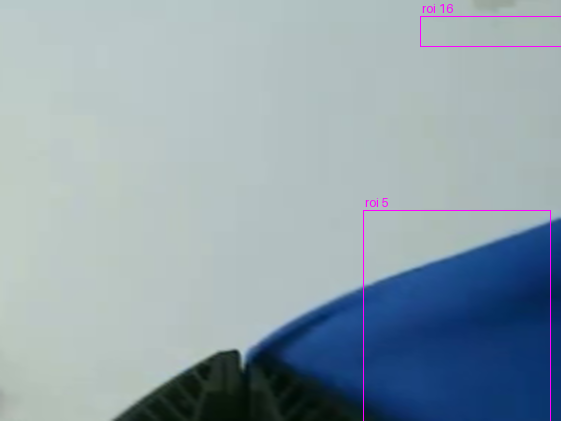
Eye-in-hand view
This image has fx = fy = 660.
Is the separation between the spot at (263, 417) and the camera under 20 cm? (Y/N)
Y.
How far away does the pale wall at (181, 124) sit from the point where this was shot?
54.2 cm.
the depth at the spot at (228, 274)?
Around 58.0 cm.
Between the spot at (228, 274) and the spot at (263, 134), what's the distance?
Roughly 12.7 cm in a straight line.
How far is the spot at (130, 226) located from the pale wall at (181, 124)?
~9.8 cm
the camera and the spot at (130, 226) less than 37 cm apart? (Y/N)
N.
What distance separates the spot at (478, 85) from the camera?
Roughly 55.3 cm from the viewpoint.
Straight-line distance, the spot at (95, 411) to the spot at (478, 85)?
Roughly 45.0 cm in a straight line.
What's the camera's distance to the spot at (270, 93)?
Its depth is about 54.2 cm.
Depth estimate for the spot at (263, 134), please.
Depth: 55.0 cm.
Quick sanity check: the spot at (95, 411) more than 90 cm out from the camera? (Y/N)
N.
